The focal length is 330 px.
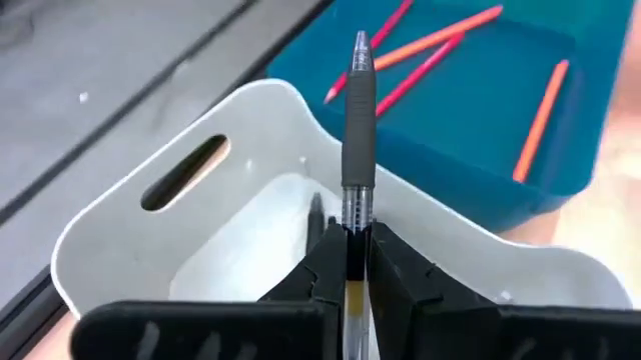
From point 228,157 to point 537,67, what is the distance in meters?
0.272

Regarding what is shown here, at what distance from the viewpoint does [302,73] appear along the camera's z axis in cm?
24.5

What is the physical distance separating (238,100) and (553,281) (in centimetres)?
17.9

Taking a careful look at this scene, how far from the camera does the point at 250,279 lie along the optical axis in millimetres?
199

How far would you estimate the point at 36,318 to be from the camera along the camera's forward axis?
0.195 meters

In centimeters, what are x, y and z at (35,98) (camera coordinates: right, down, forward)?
(-126.2, -37.2, 140.6)

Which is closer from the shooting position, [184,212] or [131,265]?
[131,265]

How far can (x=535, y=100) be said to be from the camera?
0.854 ft

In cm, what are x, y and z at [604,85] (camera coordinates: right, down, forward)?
(16.8, -5.9, 19.2)

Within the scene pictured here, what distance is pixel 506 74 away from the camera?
0.279 meters

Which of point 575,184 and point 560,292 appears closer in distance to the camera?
point 560,292

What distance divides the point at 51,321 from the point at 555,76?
1.326 feet

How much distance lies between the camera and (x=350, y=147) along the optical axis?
0.300ft

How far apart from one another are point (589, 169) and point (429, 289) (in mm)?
140

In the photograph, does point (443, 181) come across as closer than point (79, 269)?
No

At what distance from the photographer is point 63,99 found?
139.0 centimetres

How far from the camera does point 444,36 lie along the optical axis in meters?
0.303
